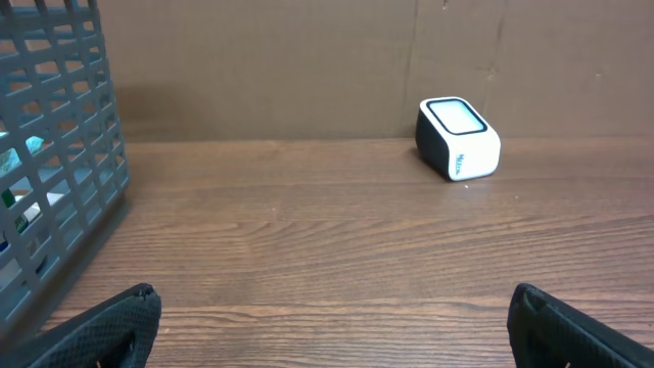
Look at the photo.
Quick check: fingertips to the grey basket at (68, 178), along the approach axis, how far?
0.189m
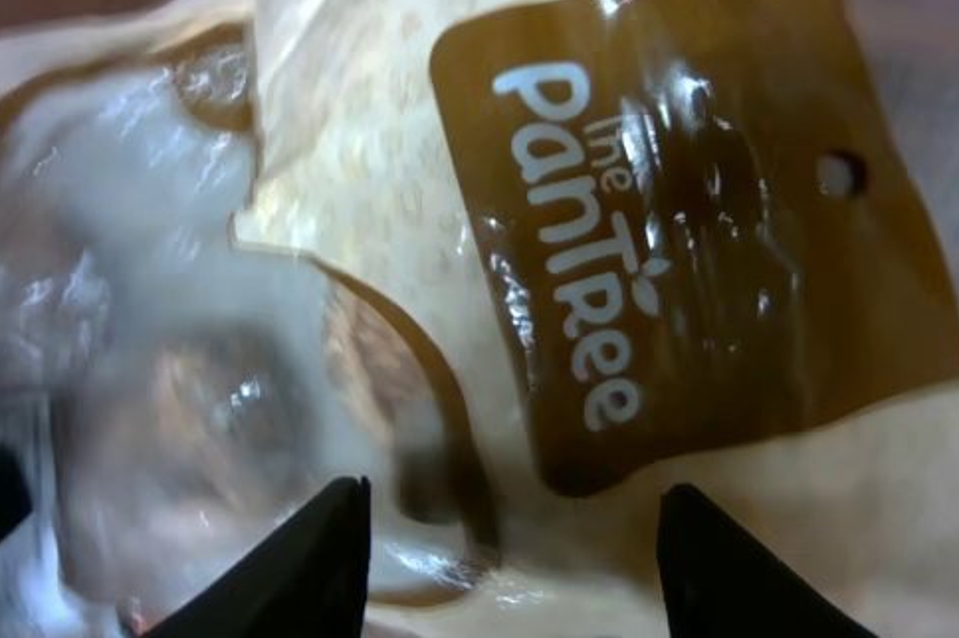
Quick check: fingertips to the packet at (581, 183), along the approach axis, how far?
0.033m
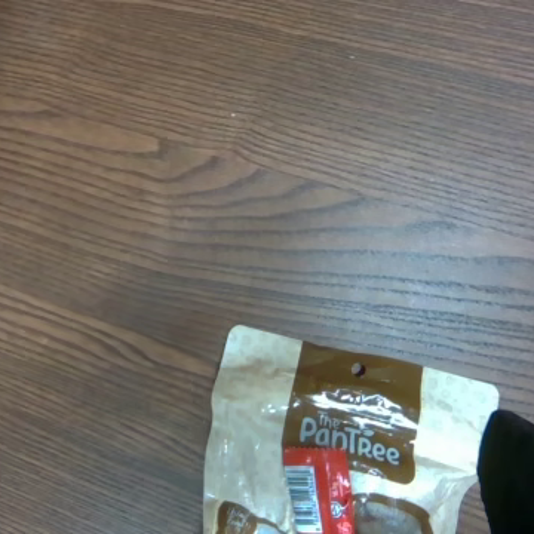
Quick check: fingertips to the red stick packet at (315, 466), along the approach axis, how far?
0.116m
